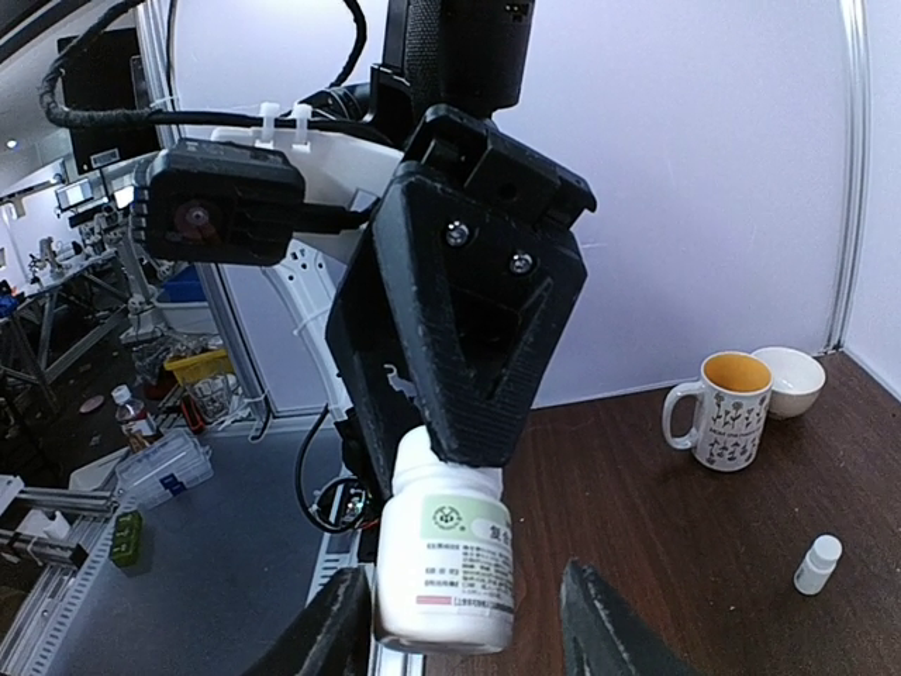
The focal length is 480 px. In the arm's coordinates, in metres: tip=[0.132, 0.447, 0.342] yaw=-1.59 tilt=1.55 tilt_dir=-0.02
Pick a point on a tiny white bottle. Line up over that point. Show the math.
Tiny white bottle: pixel (817, 564)
Where the gripper would land: (465, 590)
Error right in the image ≈ 0.284 m
Error up in the image ≈ 0.133 m
Image right, in the arm's axes = (cos(yaw), sin(yaw)) = (cos(-1.59), sin(-1.59)) = (-0.019, -1.000)
Image up, in the arm's axes = (-sin(yaw), cos(yaw)) = (1.000, -0.019)
Move = error right × image right + error up × image up = 0.284 × (-0.019, -1.000) + 0.133 × (1.000, -0.019) = (0.128, -0.287) m
Target = tip + move = (0.132, 0.447) + (0.128, -0.287) = (0.260, 0.160) m
Length of the move = √(0.128² + (-0.287)²) = 0.314 m
Lined up before the move (within 0.02 m)? 0.314 ≥ 0.02, so no
